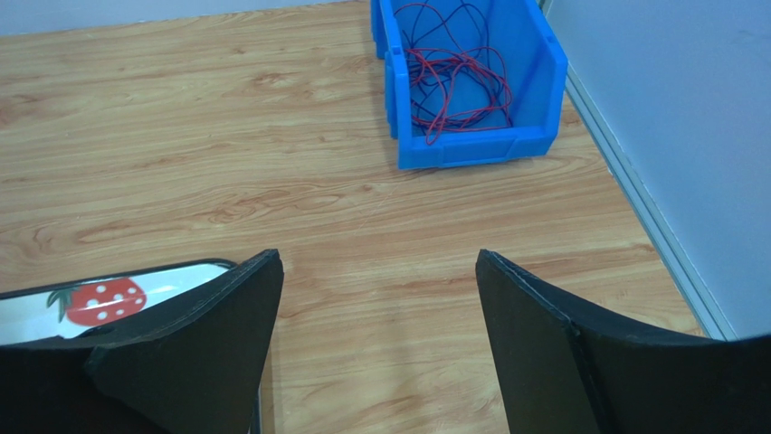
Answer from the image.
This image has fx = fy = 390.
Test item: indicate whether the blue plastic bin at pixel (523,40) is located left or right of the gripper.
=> Right, as far as I can tell.
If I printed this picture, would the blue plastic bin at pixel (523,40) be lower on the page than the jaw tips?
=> No.
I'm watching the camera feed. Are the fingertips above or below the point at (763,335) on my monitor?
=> In the image, the fingertips are above the point at (763,335).
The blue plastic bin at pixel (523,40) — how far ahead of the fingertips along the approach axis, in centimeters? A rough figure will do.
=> Roughly 31 centimeters ahead of the tips.
